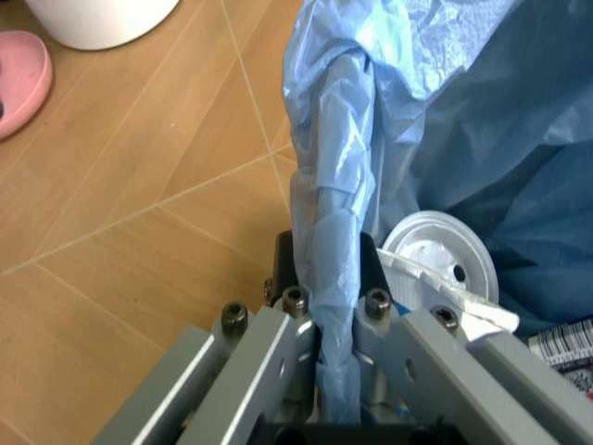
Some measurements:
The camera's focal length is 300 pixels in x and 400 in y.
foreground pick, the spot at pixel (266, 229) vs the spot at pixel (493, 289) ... The spot at pixel (493, 289).
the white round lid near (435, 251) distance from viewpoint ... 22.9 centimetres.
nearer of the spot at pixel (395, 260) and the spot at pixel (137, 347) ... The spot at pixel (395, 260).
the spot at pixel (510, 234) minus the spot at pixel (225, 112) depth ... -32.6 centimetres.
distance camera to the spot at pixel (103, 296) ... 43.9 centimetres.
